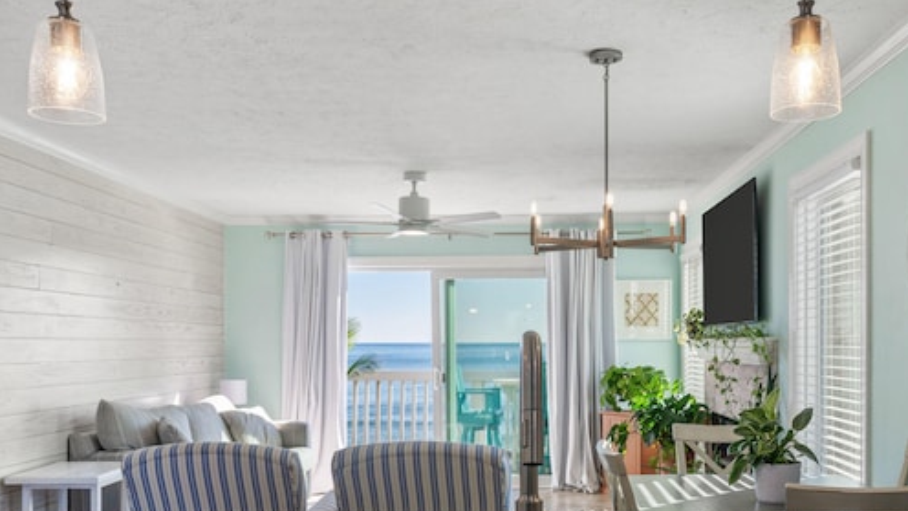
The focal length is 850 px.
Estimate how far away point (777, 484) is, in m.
2.76
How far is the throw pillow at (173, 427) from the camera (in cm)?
550.0
